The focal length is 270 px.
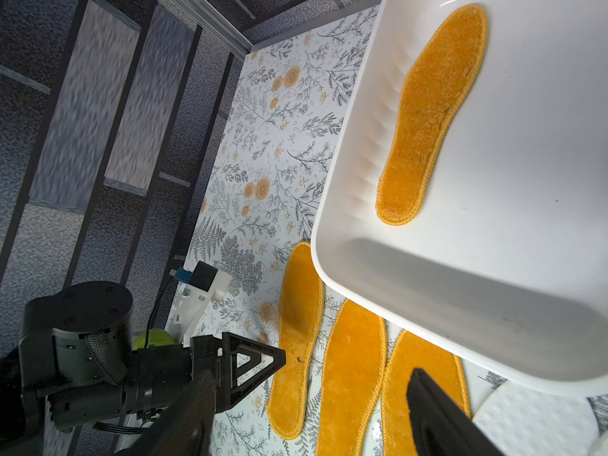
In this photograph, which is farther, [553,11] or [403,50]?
[403,50]

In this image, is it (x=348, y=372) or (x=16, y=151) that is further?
(x=16, y=151)

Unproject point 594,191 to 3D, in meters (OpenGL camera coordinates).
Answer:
(0.223, 0.026, -0.202)

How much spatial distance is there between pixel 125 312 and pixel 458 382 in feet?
0.953

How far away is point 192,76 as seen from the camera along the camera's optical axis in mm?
620

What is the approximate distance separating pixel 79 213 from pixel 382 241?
1.859 ft

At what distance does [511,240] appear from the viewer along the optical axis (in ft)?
0.754

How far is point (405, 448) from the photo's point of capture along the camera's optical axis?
0.246 m

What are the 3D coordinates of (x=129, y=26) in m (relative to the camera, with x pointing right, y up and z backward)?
(-0.337, 0.362, -0.526)

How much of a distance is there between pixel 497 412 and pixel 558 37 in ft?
1.017

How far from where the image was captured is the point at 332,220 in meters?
0.303

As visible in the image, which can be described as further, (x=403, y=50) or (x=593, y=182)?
(x=403, y=50)

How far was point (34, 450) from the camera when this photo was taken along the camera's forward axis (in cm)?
21.0

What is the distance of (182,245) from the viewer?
672mm

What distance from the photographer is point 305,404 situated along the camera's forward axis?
1.086ft

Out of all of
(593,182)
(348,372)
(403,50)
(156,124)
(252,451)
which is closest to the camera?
(593,182)

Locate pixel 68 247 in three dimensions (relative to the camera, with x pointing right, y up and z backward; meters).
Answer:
(-0.452, -0.036, -0.519)

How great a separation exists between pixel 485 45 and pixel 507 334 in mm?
267

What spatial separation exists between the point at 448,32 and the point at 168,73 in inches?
21.47

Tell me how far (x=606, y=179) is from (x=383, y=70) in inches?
8.75

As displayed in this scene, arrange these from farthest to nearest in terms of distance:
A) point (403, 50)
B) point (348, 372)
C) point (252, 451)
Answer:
point (252, 451) → point (403, 50) → point (348, 372)

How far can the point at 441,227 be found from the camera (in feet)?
0.891

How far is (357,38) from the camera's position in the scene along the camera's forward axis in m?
0.411
